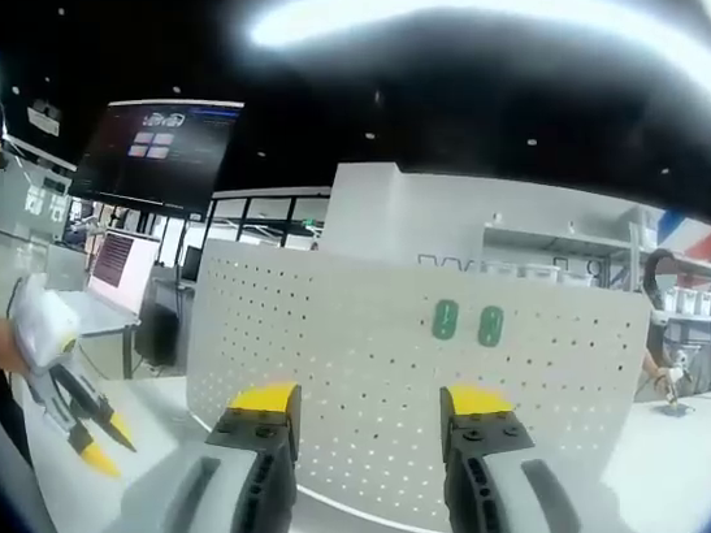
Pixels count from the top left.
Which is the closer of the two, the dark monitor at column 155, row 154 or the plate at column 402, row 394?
the plate

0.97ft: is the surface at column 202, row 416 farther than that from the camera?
yes

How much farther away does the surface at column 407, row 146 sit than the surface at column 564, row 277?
3.0ft

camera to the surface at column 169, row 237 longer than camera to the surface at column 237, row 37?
yes

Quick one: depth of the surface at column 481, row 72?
4.9ft

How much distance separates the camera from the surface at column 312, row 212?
13.3ft

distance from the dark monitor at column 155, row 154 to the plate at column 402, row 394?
2.7ft

